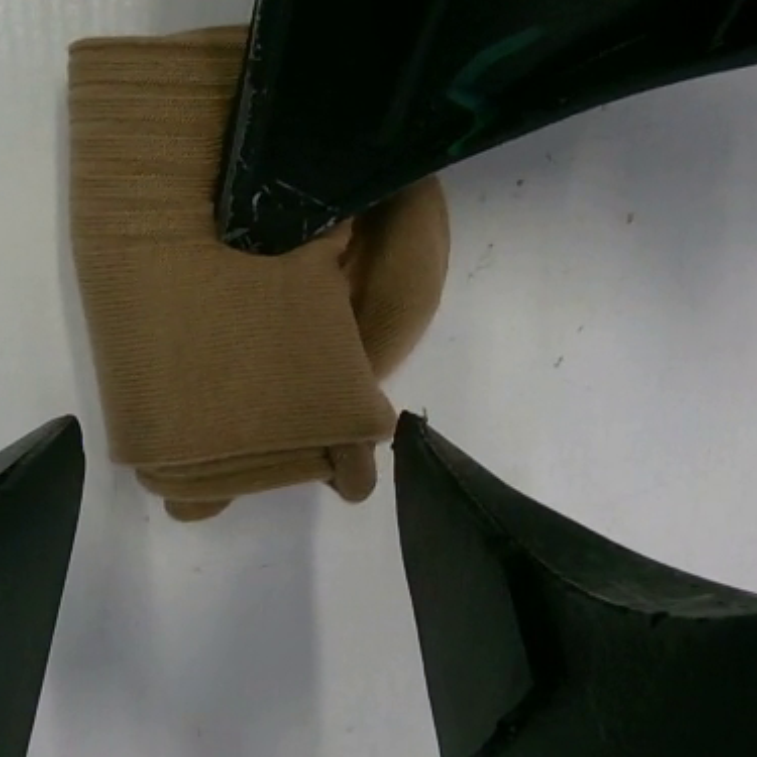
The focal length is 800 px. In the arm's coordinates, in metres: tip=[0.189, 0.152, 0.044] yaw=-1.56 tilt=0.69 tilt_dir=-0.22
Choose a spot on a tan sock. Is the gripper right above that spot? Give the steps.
Tan sock: at (239, 362)
Spot straight below the gripper: (234, 435)
Gap right in the picture ≈ 0.001 m
Gap up in the picture ≈ 0.013 m
Picture right, in the arm's axes = (cos(yaw), sin(yaw)) = (cos(-1.56), sin(-1.56)) = (0.011, -1.000)
Picture up, in the arm's axes = (-sin(yaw), cos(yaw)) = (1.000, 0.011)
Move = gap right · picture right + gap up · picture up = 0.001 · (0.011, -1.000) + 0.013 · (1.000, 0.011) = (0.013, -0.001) m
Target = tip + move = (0.189, 0.152) + (0.013, -0.001) = (0.202, 0.151) m
Length of the move = √(0.013² + (-0.001)²) = 0.013 m
Lined up (within 0.02 m)? 0.013 < 0.02, so yes
